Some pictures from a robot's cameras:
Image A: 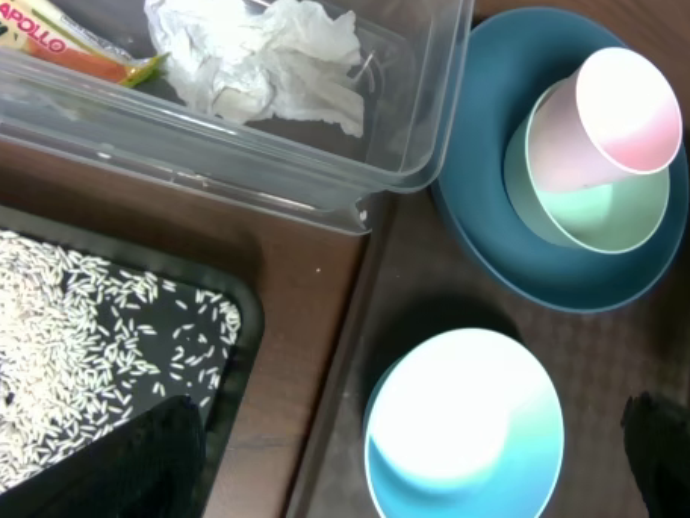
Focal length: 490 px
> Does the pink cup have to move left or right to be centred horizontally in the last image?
left
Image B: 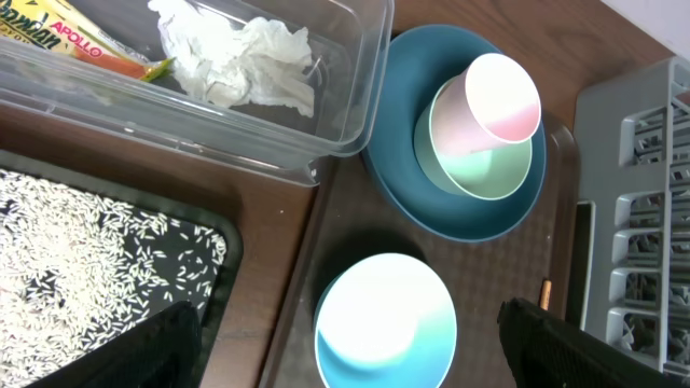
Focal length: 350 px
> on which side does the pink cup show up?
right
